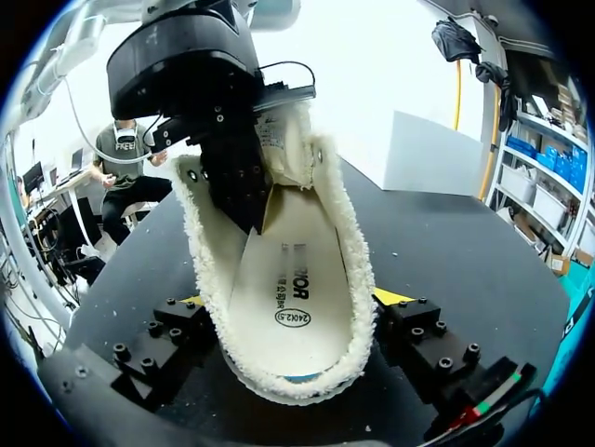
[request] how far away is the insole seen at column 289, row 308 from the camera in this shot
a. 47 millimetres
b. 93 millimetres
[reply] b.
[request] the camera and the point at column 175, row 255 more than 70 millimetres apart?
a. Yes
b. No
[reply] a.
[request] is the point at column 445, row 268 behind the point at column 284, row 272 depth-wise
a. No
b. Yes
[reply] b.
